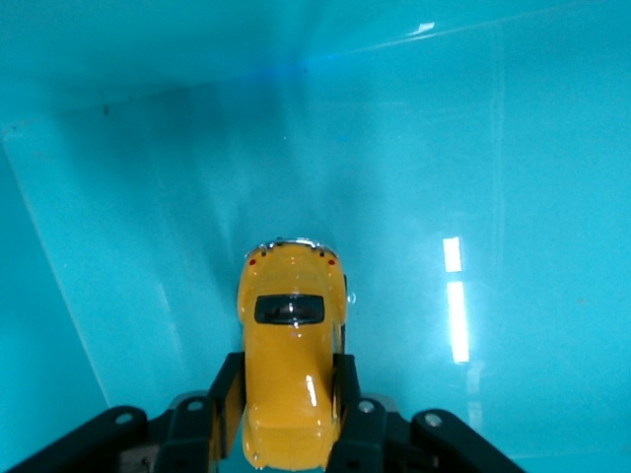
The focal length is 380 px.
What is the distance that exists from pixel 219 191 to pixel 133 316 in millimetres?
85

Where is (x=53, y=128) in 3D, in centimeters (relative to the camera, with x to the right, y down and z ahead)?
(-12.3, -5.1, 17.5)

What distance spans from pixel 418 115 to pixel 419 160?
0.019 meters

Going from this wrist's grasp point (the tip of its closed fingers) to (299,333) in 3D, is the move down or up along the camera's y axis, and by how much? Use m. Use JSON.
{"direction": "up", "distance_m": 0.025}

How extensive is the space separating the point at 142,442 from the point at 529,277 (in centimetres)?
17.0

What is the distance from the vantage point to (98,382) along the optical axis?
217 millimetres

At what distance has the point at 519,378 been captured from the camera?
19.5 cm

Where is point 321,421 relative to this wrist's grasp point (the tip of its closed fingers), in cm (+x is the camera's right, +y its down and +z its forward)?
(1.2, 0.8, -2.4)

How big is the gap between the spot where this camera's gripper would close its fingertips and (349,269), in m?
0.056

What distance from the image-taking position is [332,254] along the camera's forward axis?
160 millimetres

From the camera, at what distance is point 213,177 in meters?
0.176

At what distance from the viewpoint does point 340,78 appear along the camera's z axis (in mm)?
159

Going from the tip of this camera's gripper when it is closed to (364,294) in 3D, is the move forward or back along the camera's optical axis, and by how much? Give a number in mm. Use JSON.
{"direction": "forward", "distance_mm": 24}

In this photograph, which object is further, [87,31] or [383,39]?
[383,39]

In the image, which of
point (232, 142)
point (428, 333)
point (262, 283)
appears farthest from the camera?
point (428, 333)

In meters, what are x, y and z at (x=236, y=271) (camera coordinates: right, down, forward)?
(-0.041, 0.017, 0.189)

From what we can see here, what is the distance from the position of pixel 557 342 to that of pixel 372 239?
0.107 m

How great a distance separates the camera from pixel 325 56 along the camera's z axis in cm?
15.7

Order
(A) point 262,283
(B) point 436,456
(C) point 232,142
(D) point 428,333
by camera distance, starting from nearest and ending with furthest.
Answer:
(B) point 436,456
(A) point 262,283
(C) point 232,142
(D) point 428,333

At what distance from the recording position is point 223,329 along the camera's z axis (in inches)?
7.86

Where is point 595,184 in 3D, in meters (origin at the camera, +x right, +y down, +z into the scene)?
(0.120, -0.023, 0.164)

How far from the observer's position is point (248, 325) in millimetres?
143

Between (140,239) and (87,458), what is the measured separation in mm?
112

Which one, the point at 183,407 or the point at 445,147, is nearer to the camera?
the point at 183,407

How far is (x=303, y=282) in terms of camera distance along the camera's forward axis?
14.6 centimetres

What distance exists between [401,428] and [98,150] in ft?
0.567

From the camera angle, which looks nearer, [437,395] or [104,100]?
[104,100]
